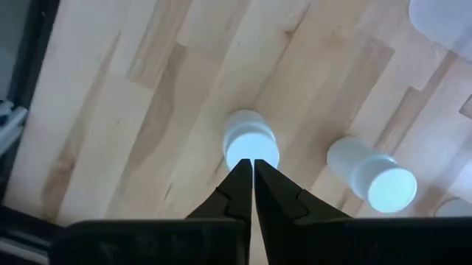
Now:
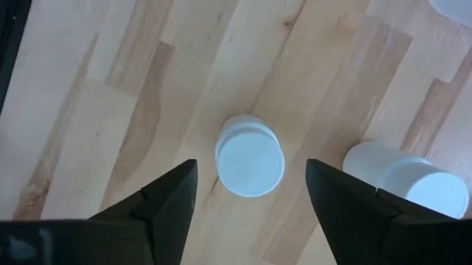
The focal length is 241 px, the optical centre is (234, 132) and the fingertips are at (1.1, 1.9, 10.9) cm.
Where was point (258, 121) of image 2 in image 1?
[259, 118]
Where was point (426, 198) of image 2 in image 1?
[384, 188]
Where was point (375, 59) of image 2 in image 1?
[362, 67]
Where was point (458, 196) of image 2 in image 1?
[407, 190]
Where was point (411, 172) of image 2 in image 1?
[376, 167]
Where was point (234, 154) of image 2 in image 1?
[240, 149]
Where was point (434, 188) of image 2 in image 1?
[390, 181]
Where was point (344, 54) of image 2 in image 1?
[335, 61]
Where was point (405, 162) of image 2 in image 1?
[373, 158]
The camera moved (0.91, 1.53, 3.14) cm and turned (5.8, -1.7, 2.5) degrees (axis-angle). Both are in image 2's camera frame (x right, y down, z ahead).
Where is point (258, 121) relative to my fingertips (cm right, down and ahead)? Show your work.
Same point in image 1: (259, 118)
Lens distortion: small, but there's too little parallax to triangulate reliably
Depth ≈ 17.7 cm
Right of the camera = (x - centre x) * depth / focal length = (258 - 234) * 17.7 / 241 = 1.8 cm
Down from the camera = (y - centre y) * depth / focal length = (121 - 132) * 17.7 / 241 = -0.8 cm
Offset = (right, down, depth) - fingertips = (1.8, -0.8, 17.7) - (1.1, 1.9, 10.9) = (0.7, -2.7, 6.8) cm
Between the fingers? no
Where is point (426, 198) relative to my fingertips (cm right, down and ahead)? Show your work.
Same point in image 1: (384, 188)
Lens distortion: small
Corrected for the turn = (384, 188) rotated by (-5.8, 1.7, -2.5) degrees = (402, 209)
Parallax in x = 402 - 426 = -24 px
Pixels from centre = 402 - 234 = 168 px
Depth = (focal length * move right - pixels from centre * move ahead) / parallax = (241 * 0.91 - 168 * 3.14) / (-24) = (219.31 - 527.52) / (-24) = -308.21 / (-24) = 12.8 cm
Right of the camera = (x - centre x) * depth / focal length = (426 - 234) * 12.8 / 241 = 10.2 cm
Down from the camera = (y - centre y) * depth / focal length = (198 - 132) * 12.8 / 241 = 3.5 cm
Offset = (right, down, depth) - fingertips = (10.2, 3.5, 12.8) - (1.1, 1.9, 10.9) = (9.1, 1.6, 1.9) cm
Between the fingers? no
